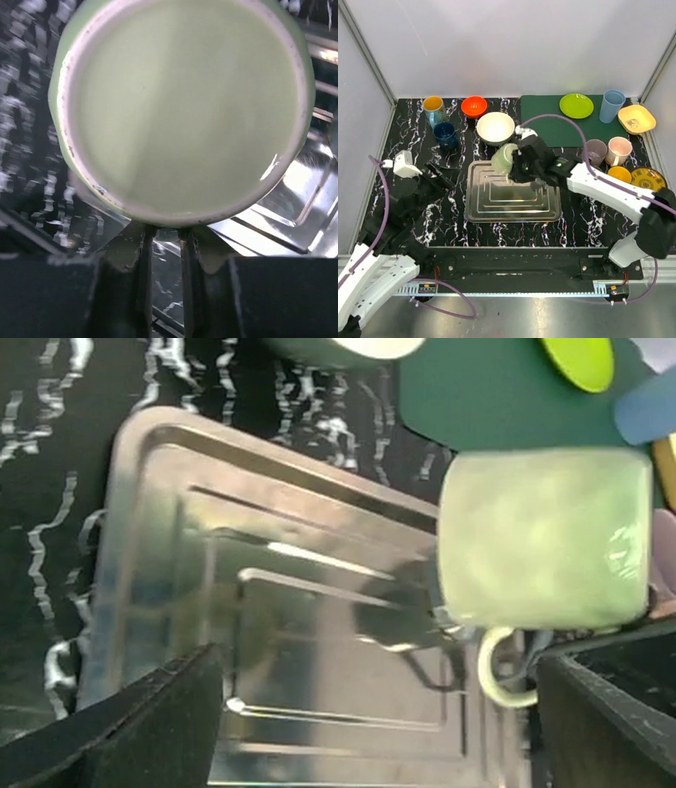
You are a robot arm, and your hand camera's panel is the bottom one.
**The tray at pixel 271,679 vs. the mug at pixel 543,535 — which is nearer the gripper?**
the mug

